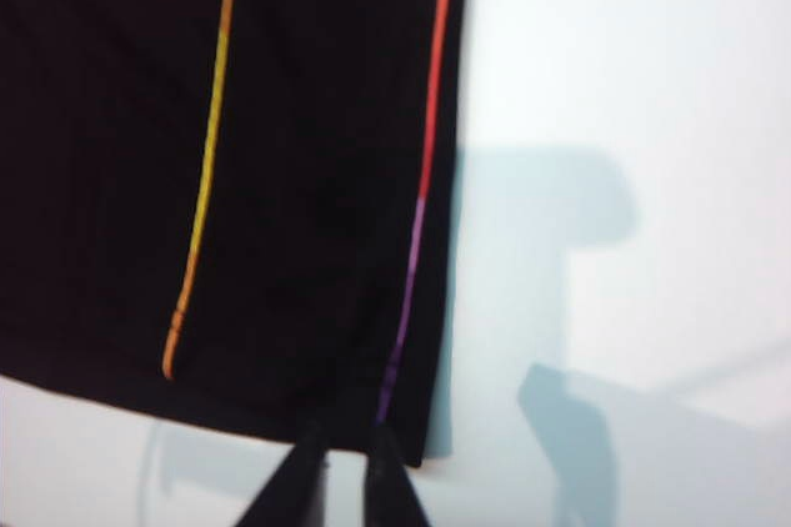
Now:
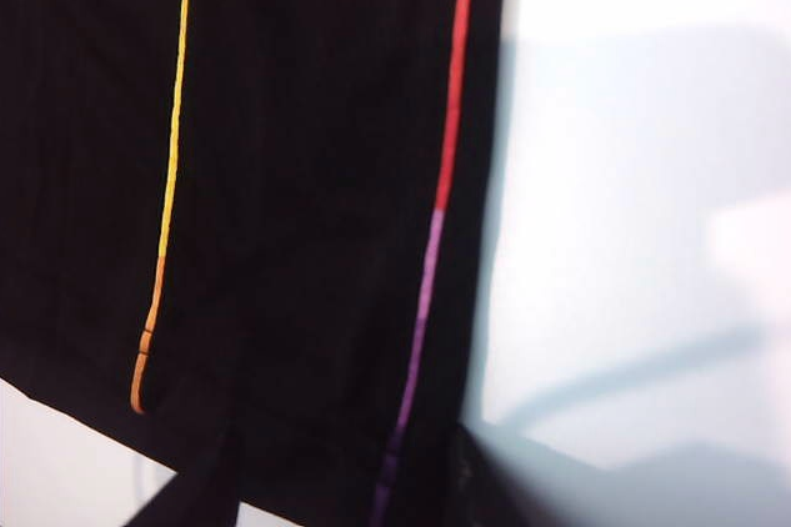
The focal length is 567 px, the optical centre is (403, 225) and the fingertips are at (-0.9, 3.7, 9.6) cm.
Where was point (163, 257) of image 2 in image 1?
[194, 253]
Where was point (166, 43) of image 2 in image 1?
[199, 89]
